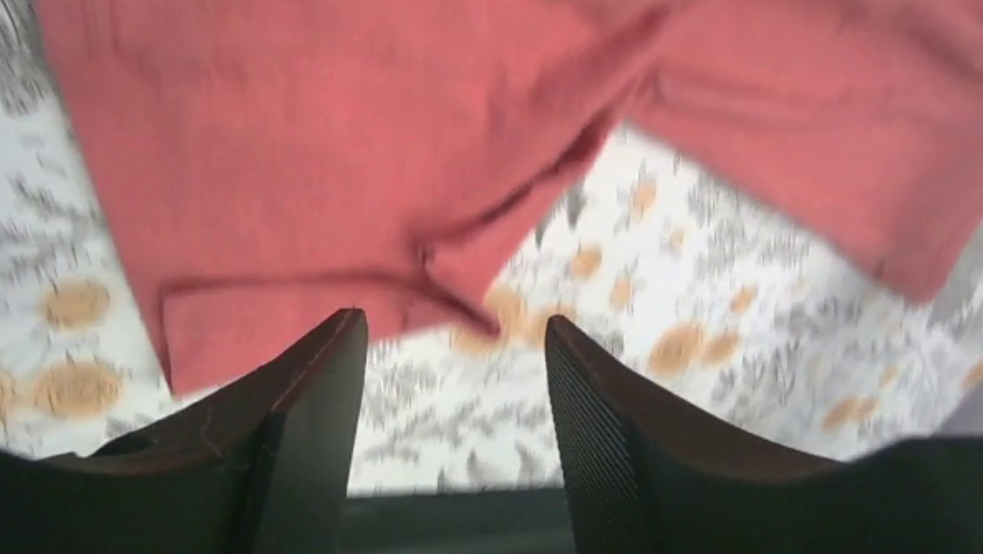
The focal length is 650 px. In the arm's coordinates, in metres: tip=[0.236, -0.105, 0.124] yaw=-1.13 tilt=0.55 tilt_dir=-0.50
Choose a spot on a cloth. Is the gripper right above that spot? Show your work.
Cloth: at (342, 63)
Spot straight below the gripper: (319, 150)
Gap right in the image: about 0.012 m
Gap up in the image: about 0.030 m
Image right, in the arm's axes = (cos(yaw), sin(yaw)) = (cos(-1.13), sin(-1.13)) = (0.427, -0.904)
Image up, in the arm's axes = (-sin(yaw), cos(yaw)) = (0.904, 0.427)
Move = gap right * image right + gap up * image up = 0.012 * (0.427, -0.904) + 0.030 * (0.904, 0.427) = (0.032, 0.002) m
Goal = tip + move = (0.236, -0.105) + (0.032, 0.002) = (0.268, -0.103) m
Distance to move = sqrt(0.032^2 + 0.002^2) = 0.032 m
Lined up (within 0.02 m)? 0.032 >= 0.02, so no
